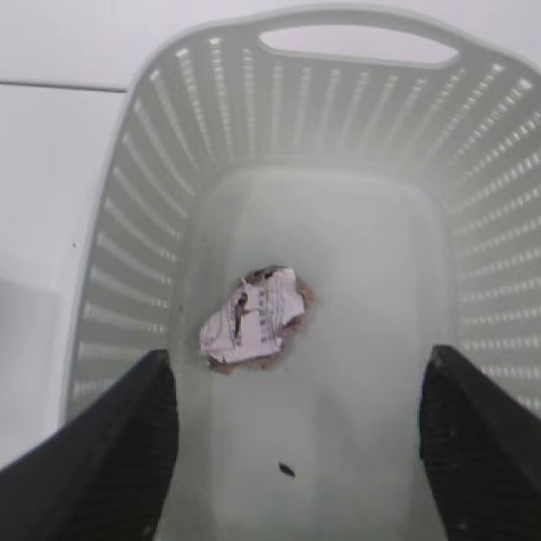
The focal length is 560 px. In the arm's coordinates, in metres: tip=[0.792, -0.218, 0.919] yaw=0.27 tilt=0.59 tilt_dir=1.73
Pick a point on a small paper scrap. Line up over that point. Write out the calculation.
Small paper scrap: at (263, 308)
Spot straight below the gripper: (273, 349)
Error right in the image ≈ -0.004 m
Error up in the image ≈ 0.016 m
Image right, in the arm's axes = (cos(yaw), sin(yaw)) = (cos(0.27), sin(0.27)) = (0.964, 0.267)
Image up, in the arm's axes = (-sin(yaw), cos(yaw)) = (-0.267, 0.964)
Move = error right × image right + error up × image up = -0.004 × (0.964, 0.267) + 0.016 × (-0.267, 0.964) = (-0.008, 0.014) m
Goal = tip + move = (0.792, -0.218) + (-0.008, 0.014) = (0.784, -0.204) m
Length of the move = √((-0.008)² + 0.014²) = 0.016 m
Lined up before the move (within 0.02 m)? 0.016 < 0.02, so yes
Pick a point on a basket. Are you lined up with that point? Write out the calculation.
Basket: at (419, 191)
Spot straight below the gripper: (273, 349)
Error right in the image ≈ 0.072 m
Error up in the image ≈ 0.073 m
Image right, in the arm's axes = (cos(yaw), sin(yaw)) = (cos(0.27), sin(0.27)) = (0.964, 0.267)
Image up, in the arm's axes = (-sin(yaw), cos(yaw)) = (-0.267, 0.964)
Move = error right × image right + error up × image up = 0.072 × (0.964, 0.267) + 0.073 × (-0.267, 0.964) = (0.050, 0.090) m
Goal = tip + move = (0.792, -0.218) + (0.050, 0.090) = (0.842, -0.128) m
Length of the move = √(0.050² + 0.090²) = 0.103 m
Lined up (within 0.02 m)? 0.103 ≥ 0.02, so no
